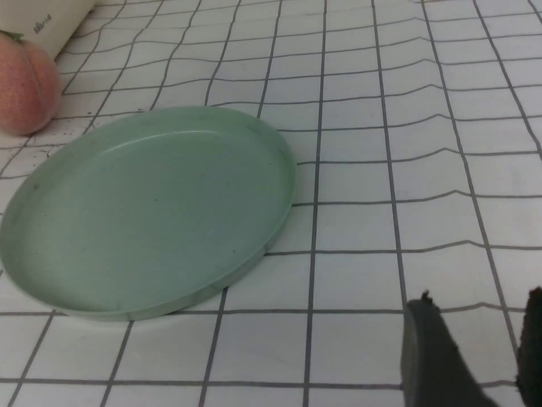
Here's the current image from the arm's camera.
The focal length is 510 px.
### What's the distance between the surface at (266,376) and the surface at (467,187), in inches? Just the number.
6.6

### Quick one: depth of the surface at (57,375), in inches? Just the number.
10.2

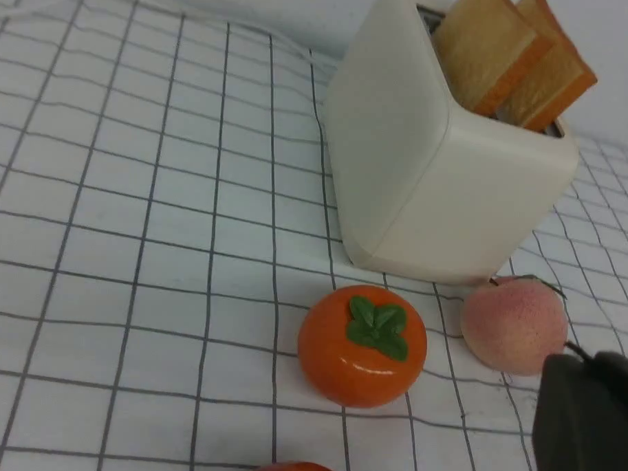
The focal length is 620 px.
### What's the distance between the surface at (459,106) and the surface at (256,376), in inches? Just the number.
8.8

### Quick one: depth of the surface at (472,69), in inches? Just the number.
17.3

